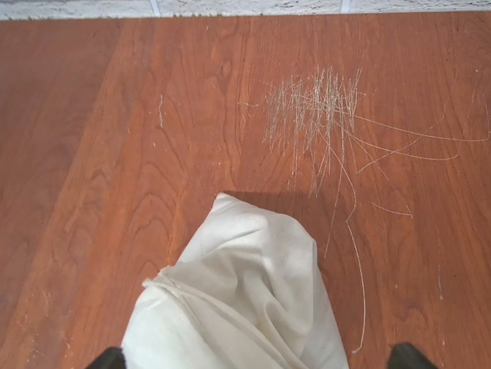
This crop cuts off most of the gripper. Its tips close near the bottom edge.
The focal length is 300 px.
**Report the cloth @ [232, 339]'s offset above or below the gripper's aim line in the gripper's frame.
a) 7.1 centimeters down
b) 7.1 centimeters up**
a)

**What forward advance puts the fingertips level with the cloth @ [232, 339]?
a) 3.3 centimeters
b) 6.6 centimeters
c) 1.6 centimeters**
b)

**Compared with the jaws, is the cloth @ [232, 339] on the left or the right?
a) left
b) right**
a)

